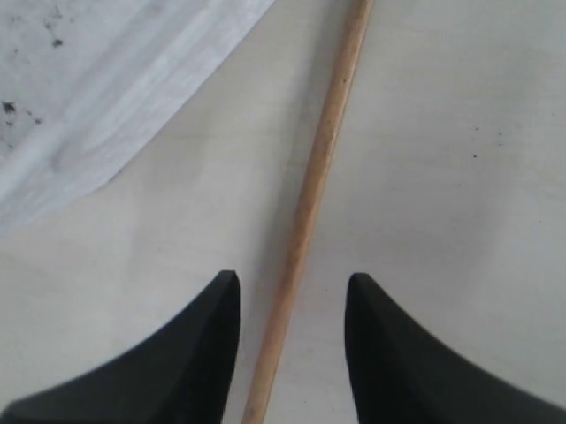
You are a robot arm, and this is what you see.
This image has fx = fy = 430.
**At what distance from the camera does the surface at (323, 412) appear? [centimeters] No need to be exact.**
Maybe 16 cm.

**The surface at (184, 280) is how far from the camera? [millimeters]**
Maybe 156 mm.

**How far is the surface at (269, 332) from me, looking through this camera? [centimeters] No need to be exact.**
16 cm.

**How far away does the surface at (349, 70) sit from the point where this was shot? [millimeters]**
148 mm or so.

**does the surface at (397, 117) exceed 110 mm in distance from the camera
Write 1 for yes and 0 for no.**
1

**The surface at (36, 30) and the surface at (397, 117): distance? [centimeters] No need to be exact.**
I'd say 12 cm.

